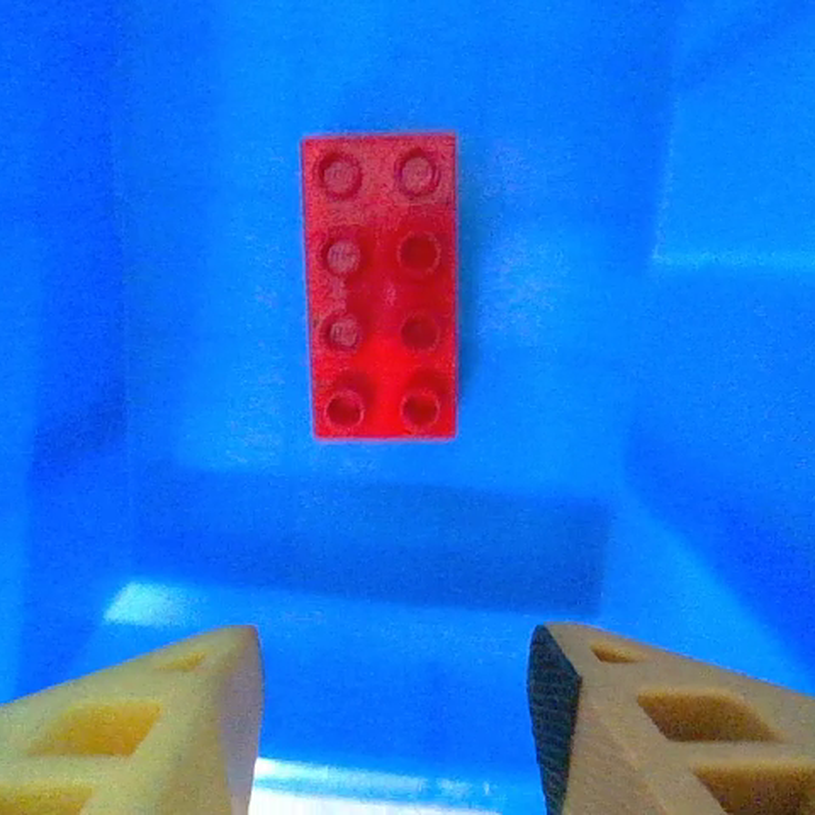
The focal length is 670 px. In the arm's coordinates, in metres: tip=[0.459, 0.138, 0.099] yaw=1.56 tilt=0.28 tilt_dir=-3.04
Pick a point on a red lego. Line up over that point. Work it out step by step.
Red lego: pixel (381, 286)
Going straight down, the gripper lands at: (405, 492)
Error right in the image ≈ -0.004 m
Error up in the image ≈ 0.052 m
Image right, in the arm's axes = (cos(yaw), sin(yaw)) = (cos(1.56), sin(1.56)) = (0.011, 1.000)
Image up, in the arm's axes = (-sin(yaw), cos(yaw)) = (-1.000, 0.011)
Move = error right × image right + error up × image up = -0.004 × (0.011, 1.000) + 0.052 × (-1.000, 0.011) = (-0.052, -0.003) m
New position = tip + move = (0.459, 0.138) + (-0.052, -0.003) = (0.407, 0.135) m
Distance to move = √((-0.052)² + (-0.003)²) = 0.052 m
Lined up to begin with (within 0.02 m)? 0.052 ≥ 0.02, so no
